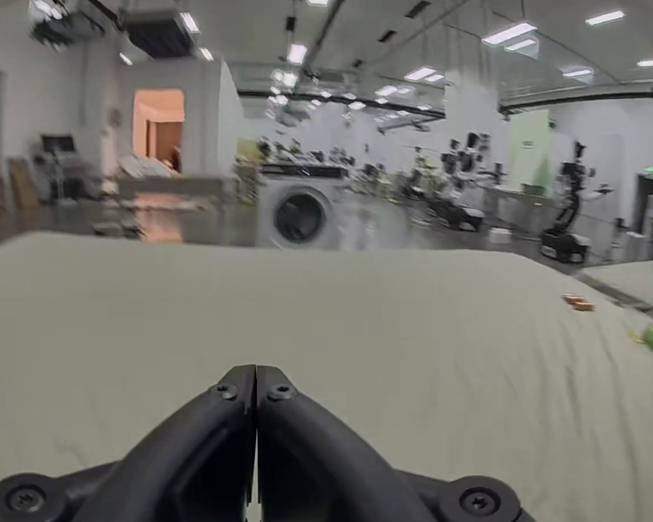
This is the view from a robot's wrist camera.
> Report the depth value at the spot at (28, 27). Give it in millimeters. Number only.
3044
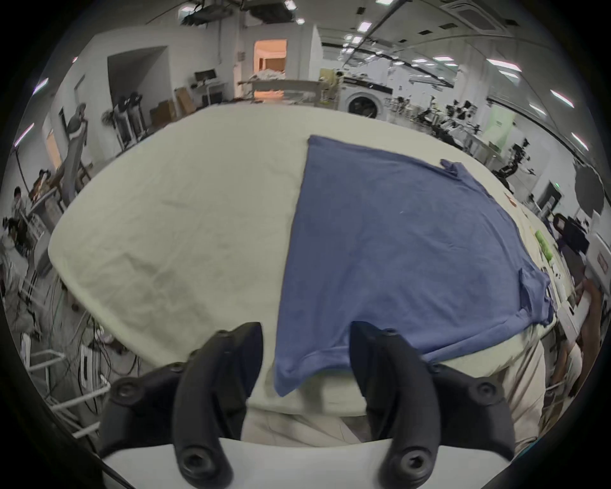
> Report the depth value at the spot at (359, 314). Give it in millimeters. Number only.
164
